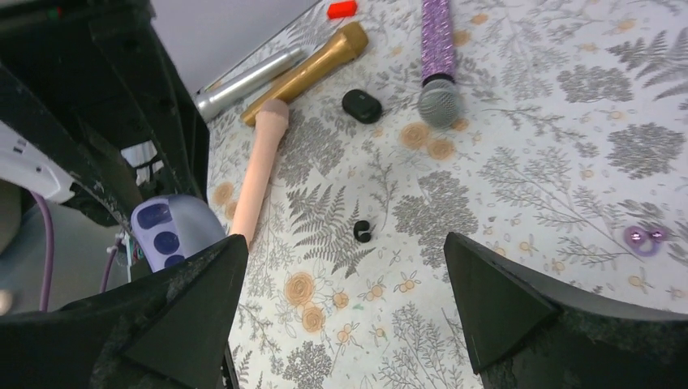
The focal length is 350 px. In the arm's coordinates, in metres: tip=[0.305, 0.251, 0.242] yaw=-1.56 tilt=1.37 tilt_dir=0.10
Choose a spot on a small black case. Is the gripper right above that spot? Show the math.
Small black case: pixel (362, 105)
Going straight down, the gripper lands at: (442, 319)
Error right in the image ≈ -0.068 m
Error up in the image ≈ 0.277 m
Image right, in the arm's axes = (cos(yaw), sin(yaw)) = (cos(-1.56), sin(-1.56)) = (0.011, -1.000)
Image up, in the arm's axes = (-sin(yaw), cos(yaw)) = (1.000, 0.011)
Move = error right × image right + error up × image up = -0.068 × (0.011, -1.000) + 0.277 × (1.000, 0.011) = (0.276, 0.071) m
Goal = tip + move = (0.305, 0.251) + (0.276, 0.071) = (0.581, 0.322) m
Length of the move = √(0.276² + 0.071²) = 0.285 m
Lined up (within 0.02 m)? 0.285 ≥ 0.02, so no
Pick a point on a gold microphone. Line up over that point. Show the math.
Gold microphone: pixel (345, 46)
Going straight down, the gripper lands at: (442, 319)
Error right in the image ≈ -0.087 m
Error up in the image ≈ 0.385 m
Image right, in the arm's axes = (cos(yaw), sin(yaw)) = (cos(-1.56), sin(-1.56)) = (0.011, -1.000)
Image up, in the arm's axes = (-sin(yaw), cos(yaw)) = (1.000, 0.011)
Move = error right × image right + error up × image up = -0.087 × (0.011, -1.000) + 0.385 × (1.000, 0.011) = (0.384, 0.091) m
Goal = tip + move = (0.305, 0.251) + (0.384, 0.091) = (0.689, 0.342) m
Length of the move = √(0.384² + 0.091²) = 0.395 m
Lined up before the move (within 0.02 m)? 0.395 ≥ 0.02, so no
